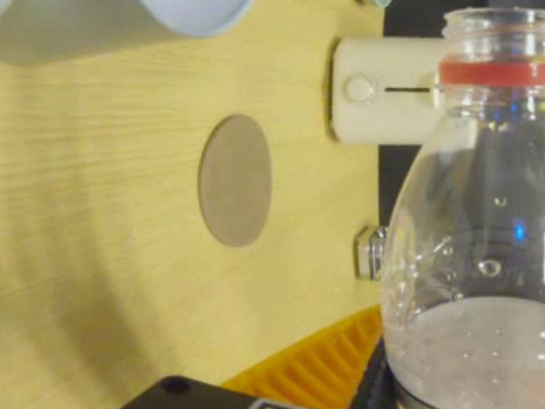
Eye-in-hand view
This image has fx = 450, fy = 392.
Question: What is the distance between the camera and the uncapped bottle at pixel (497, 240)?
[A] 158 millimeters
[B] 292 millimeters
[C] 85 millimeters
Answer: C

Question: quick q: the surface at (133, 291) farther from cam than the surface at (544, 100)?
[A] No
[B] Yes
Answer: B

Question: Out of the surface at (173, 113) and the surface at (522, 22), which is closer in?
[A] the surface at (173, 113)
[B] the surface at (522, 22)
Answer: B

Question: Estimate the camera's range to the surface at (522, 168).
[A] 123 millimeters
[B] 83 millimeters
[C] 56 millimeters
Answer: B

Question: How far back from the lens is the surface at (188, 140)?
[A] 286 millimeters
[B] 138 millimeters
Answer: A

